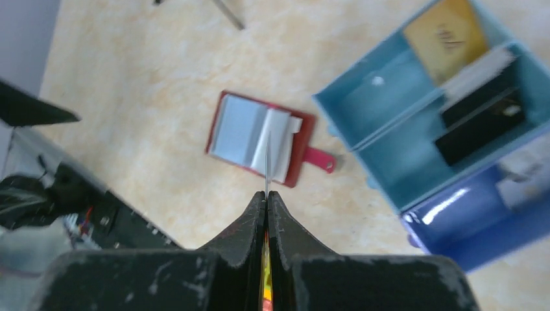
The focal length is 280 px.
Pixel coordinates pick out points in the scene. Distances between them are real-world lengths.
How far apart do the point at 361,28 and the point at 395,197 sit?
0.709ft

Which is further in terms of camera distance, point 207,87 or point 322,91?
point 207,87

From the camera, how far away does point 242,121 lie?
410 millimetres

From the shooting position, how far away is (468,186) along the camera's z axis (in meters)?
0.308

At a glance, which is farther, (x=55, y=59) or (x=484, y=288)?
(x=55, y=59)

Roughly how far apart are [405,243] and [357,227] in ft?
0.194

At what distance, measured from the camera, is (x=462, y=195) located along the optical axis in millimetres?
311

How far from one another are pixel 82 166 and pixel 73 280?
2.227ft

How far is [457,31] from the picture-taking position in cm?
25.5

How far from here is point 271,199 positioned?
0.419 feet

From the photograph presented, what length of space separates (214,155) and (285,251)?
14.69 inches

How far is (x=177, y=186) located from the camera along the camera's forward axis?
48.3cm

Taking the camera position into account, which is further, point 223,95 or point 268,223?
point 223,95

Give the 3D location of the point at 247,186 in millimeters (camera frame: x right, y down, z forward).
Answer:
(-42, 44, 427)

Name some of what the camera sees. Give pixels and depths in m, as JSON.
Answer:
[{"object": "yellow card", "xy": [445, 39], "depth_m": 0.259}, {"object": "light-blue tray", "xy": [364, 103], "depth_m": 0.351}, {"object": "pale card", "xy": [483, 67], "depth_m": 0.235}]

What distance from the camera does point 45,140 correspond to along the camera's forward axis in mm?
636

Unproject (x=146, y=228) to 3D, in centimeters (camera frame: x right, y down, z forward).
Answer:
(-23.6, 13.1, 51.3)

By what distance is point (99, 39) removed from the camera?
55.3 centimetres
